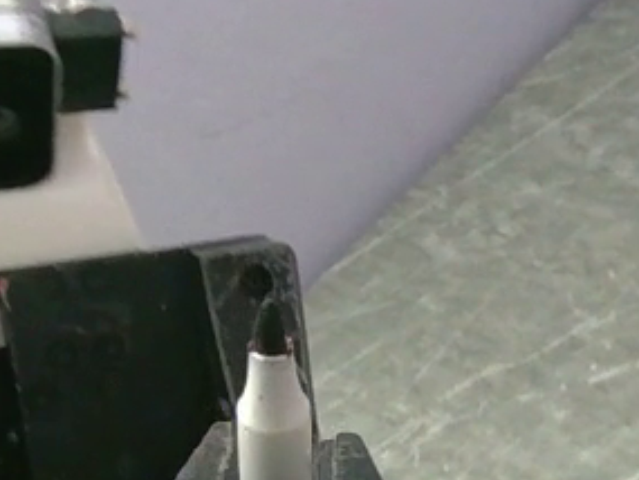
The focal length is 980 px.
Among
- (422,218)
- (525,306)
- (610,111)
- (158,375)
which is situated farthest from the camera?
(422,218)

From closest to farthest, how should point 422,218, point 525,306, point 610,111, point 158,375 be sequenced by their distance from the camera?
point 158,375 < point 525,306 < point 610,111 < point 422,218

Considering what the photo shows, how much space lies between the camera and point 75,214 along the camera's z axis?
213 mm

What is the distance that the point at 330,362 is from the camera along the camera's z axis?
0.723 metres

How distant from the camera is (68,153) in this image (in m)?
0.214

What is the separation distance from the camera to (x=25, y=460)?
0.194 m

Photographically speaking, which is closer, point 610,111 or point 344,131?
point 610,111

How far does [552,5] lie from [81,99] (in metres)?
0.745

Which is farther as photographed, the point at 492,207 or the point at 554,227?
the point at 492,207

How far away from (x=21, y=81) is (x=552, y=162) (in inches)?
23.44

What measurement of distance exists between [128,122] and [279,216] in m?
0.147

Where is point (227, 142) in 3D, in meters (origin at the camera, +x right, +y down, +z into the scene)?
(-0.072, -0.075, 0.782)

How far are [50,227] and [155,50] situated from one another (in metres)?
0.552

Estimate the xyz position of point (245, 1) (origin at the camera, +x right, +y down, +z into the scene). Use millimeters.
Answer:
(-56, -180, 763)

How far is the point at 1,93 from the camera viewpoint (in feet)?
0.636

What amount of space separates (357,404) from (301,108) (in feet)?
0.853

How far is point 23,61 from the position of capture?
190 mm

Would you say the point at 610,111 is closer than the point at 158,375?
No

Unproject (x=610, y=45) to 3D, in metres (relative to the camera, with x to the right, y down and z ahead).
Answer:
(0.239, -0.157, 0.810)

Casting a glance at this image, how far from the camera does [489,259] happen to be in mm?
699

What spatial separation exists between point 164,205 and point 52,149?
567mm

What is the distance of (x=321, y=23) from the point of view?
0.794 metres

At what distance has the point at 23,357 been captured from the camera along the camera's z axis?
195 mm
